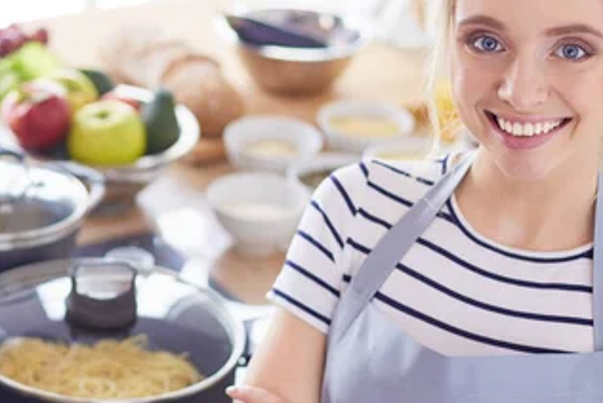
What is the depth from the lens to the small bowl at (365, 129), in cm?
265.8
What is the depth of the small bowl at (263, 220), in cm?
239.1
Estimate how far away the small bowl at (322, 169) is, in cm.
250.0
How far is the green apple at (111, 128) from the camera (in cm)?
239.1
